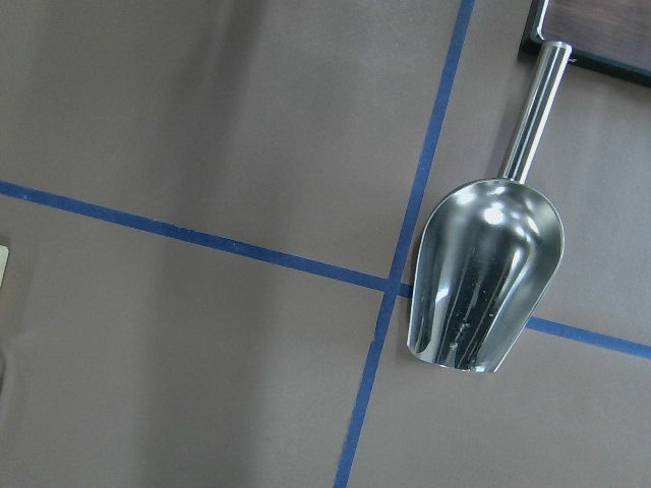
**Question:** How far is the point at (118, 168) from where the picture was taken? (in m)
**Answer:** 0.356 m from the camera.

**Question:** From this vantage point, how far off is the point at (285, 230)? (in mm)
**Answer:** 361 mm or so.

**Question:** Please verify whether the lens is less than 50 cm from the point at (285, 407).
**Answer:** yes

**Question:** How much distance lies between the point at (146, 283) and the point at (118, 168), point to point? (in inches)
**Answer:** Roughly 3.5 in in a straight line.

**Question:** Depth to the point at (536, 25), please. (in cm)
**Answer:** Its depth is about 35.2 cm.

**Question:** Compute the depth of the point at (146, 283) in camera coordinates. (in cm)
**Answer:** The camera is 35.9 cm from the point at (146, 283).

